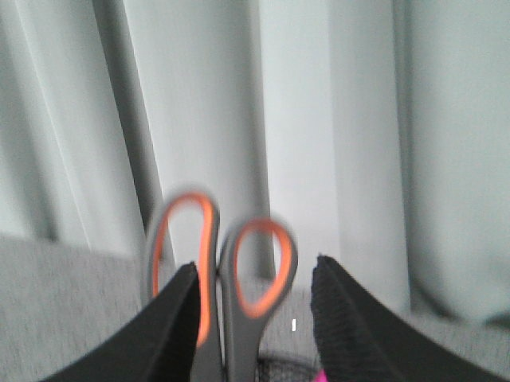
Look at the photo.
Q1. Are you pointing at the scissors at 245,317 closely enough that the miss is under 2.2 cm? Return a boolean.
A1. false

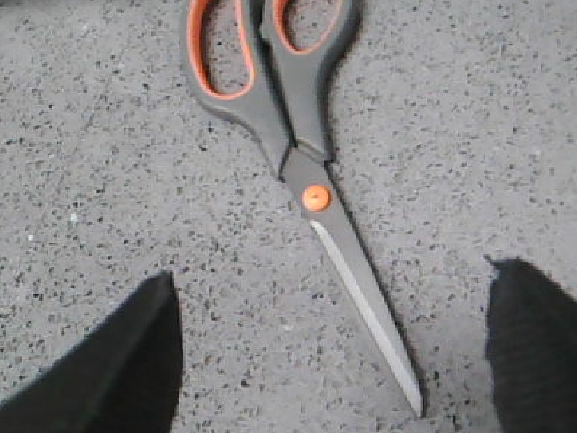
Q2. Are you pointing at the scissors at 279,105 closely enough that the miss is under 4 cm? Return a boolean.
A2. true

